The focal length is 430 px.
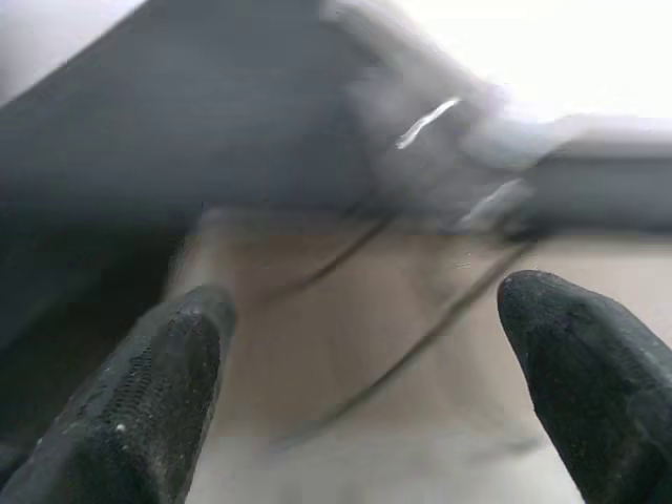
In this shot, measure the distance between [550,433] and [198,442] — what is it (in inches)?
2.62

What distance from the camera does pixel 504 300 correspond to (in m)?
0.097

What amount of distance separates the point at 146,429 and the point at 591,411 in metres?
0.069

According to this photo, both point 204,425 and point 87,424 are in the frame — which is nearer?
point 87,424

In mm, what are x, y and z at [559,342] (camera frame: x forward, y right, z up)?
(76, 39, -16)

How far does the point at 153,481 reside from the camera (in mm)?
63

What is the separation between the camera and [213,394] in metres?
0.088

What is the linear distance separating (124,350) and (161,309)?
0.014 meters

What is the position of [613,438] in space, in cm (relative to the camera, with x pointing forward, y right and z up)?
(6.4, 4.1, -2.8)

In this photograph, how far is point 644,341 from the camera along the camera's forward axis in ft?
0.213

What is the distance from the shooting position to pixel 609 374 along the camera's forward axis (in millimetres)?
65

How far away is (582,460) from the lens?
71mm

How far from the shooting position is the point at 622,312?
72 mm

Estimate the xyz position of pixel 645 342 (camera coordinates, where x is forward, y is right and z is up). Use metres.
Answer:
(0.065, 0.047, -0.014)

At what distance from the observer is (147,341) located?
71mm

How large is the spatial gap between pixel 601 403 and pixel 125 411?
71 mm

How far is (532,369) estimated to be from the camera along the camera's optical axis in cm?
8.5

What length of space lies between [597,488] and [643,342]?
2.4 cm

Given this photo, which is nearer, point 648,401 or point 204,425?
point 648,401
